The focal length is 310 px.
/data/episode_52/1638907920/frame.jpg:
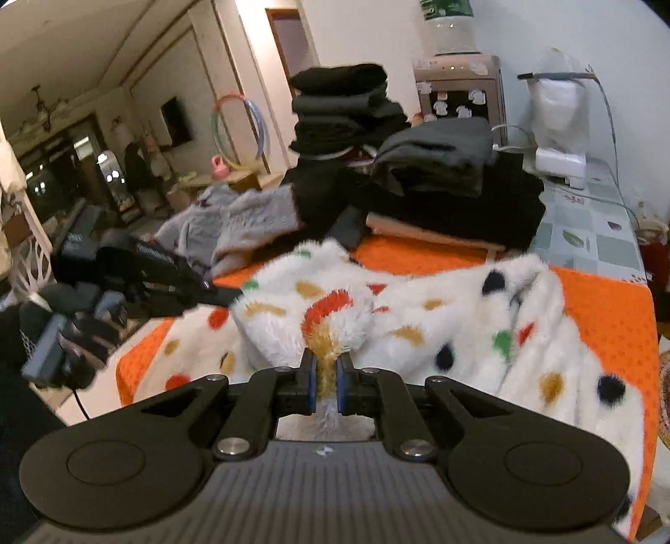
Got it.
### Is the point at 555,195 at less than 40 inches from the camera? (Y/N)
Y

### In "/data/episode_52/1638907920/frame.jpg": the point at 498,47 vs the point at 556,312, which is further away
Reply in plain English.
The point at 498,47 is further away.

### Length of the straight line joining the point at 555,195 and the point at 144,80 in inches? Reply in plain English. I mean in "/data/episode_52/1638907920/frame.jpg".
Around 199.7 inches.

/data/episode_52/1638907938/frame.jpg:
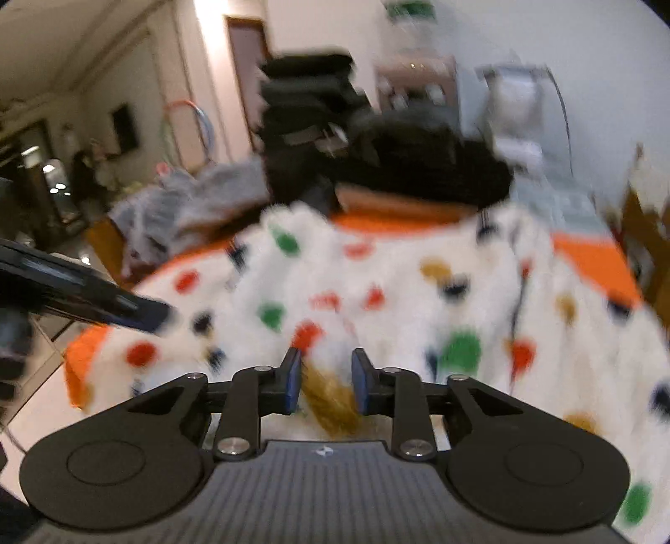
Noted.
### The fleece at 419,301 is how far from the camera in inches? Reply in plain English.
Approximately 10.9 inches.

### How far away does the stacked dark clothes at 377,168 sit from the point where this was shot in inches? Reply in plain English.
Depth: 19.4 inches.

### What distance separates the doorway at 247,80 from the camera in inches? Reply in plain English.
The depth is 107.2 inches.

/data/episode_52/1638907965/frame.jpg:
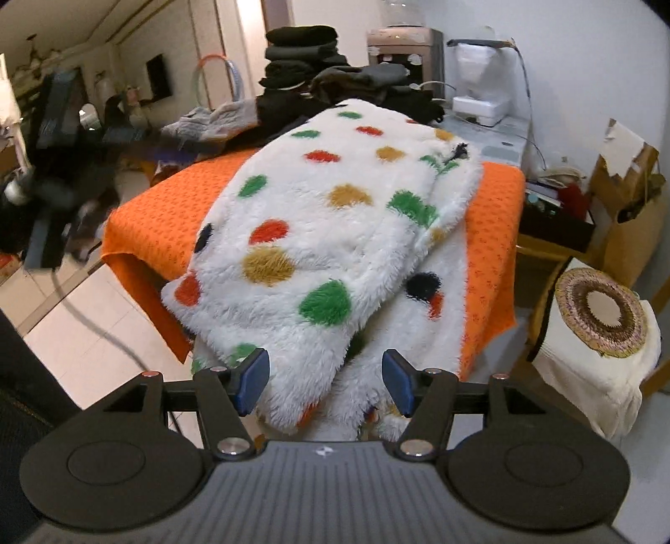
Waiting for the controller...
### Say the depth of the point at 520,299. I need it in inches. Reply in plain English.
Roughly 44.8 inches from the viewpoint.

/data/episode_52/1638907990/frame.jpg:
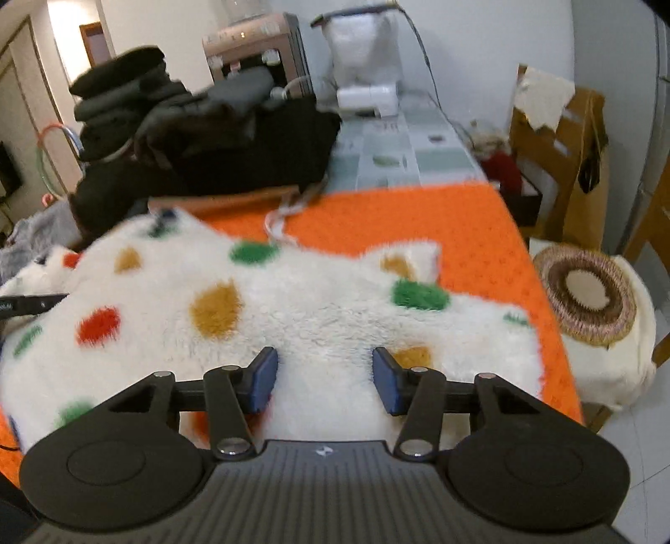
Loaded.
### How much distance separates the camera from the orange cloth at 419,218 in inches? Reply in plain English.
About 14.8 inches from the camera.

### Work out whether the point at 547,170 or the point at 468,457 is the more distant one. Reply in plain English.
The point at 547,170, I'd say.

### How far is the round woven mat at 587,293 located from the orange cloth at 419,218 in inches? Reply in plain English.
roughly 23.6 inches

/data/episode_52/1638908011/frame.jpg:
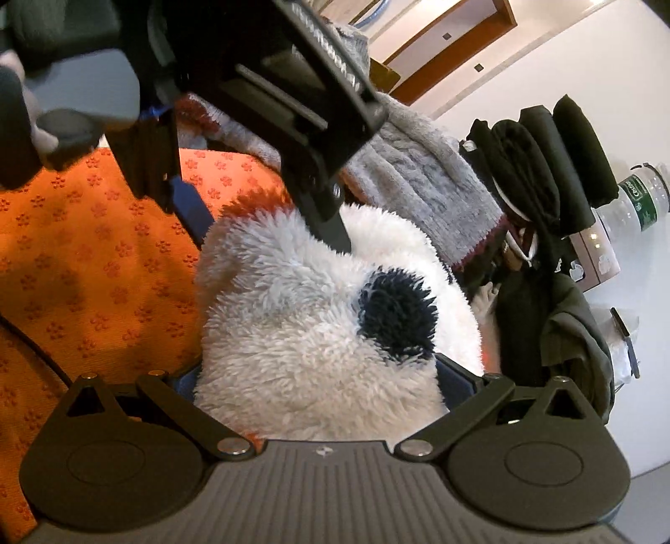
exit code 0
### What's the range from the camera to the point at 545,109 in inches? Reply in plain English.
The camera is 14.2 inches from the point at 545,109.

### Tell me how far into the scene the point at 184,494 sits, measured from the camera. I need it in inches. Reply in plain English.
Its depth is about 1.5 inches.

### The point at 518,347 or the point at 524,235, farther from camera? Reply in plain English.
The point at 524,235 is further away.

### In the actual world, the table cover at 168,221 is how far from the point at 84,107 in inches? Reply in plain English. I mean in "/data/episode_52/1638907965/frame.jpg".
Somewhere around 212.0 inches.

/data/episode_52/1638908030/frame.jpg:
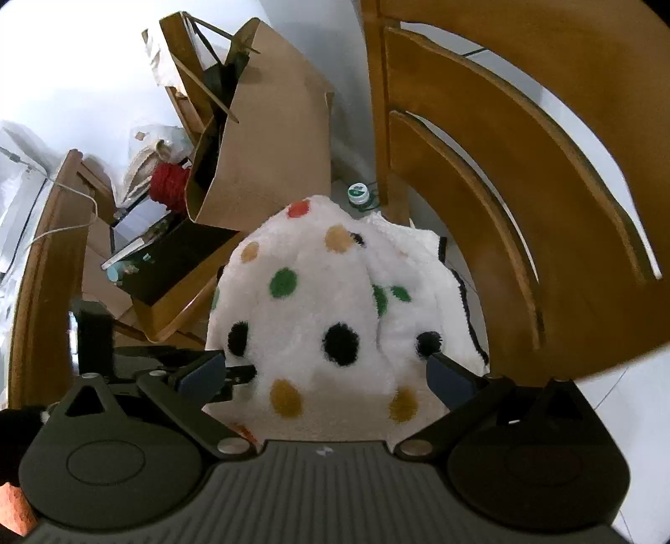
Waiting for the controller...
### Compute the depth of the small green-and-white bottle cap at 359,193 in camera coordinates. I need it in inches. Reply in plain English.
26.4 inches or so.

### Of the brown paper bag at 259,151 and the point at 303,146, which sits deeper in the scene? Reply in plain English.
The point at 303,146 is the farther one.

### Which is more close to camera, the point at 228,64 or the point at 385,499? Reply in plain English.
The nearer one is the point at 385,499.

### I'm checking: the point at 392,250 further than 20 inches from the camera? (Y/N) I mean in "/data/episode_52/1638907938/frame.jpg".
N

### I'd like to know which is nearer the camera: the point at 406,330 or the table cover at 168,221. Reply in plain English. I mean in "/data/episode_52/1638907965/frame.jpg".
The point at 406,330.

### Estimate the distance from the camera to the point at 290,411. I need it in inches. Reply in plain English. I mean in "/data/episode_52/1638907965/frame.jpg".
7.6 inches from the camera.

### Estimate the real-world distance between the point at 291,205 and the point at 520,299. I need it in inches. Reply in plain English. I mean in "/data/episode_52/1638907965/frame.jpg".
Roughly 48.0 inches in a straight line.

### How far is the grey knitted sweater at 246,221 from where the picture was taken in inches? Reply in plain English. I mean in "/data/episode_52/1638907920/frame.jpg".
Around 23.1 inches.

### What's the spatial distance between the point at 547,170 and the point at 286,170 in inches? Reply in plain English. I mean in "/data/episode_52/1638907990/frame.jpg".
Around 35.0 inches, point to point.

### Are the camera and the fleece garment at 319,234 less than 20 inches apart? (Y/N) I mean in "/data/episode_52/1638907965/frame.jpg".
Y

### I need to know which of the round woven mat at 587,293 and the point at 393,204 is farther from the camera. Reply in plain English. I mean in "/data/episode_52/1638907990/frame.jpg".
The round woven mat at 587,293, I'd say.

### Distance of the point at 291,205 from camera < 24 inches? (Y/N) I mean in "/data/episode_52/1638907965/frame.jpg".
Y

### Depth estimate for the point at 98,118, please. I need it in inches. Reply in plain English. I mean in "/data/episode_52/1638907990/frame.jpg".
Somewhere near 17.9 inches.

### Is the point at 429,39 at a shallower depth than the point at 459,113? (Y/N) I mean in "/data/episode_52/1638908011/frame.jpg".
N

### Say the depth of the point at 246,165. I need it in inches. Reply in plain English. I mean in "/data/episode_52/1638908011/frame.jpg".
That's 11.1 inches.

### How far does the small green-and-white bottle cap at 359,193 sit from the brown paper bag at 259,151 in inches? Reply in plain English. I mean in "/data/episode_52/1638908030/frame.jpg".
About 12.1 inches, straight-line.

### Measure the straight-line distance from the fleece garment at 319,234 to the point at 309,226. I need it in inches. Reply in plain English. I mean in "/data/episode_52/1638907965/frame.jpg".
Roughly 0.6 inches in a straight line.

